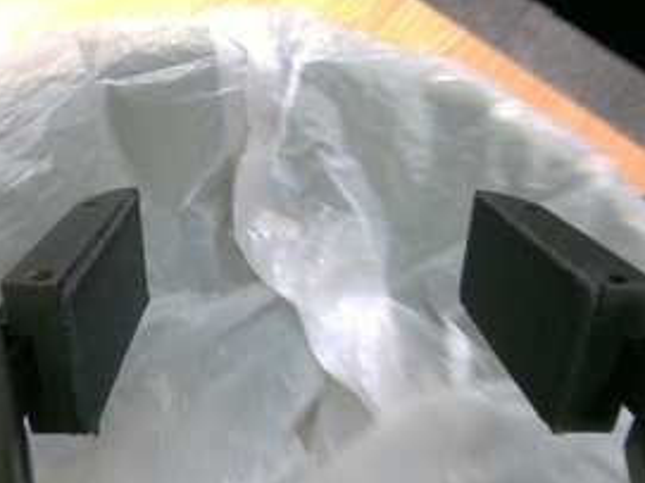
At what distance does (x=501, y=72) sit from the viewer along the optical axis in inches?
17.28

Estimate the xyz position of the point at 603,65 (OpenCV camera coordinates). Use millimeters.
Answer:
(722, -456, 1397)

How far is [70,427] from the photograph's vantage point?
0.253 feet

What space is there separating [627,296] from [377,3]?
414 mm

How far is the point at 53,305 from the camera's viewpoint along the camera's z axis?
7.0 centimetres

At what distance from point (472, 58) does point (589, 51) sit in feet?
3.868

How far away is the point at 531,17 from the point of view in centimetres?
140.2

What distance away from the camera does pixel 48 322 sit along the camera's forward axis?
0.070 metres

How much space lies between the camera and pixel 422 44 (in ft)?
1.407

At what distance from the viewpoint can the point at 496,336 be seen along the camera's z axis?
10.4cm

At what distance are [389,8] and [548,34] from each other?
3.759 feet

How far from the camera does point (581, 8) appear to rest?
53.15 inches

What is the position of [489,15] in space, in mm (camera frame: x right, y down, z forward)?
(427, -585, 1371)

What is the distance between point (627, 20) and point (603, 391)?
4.985 ft
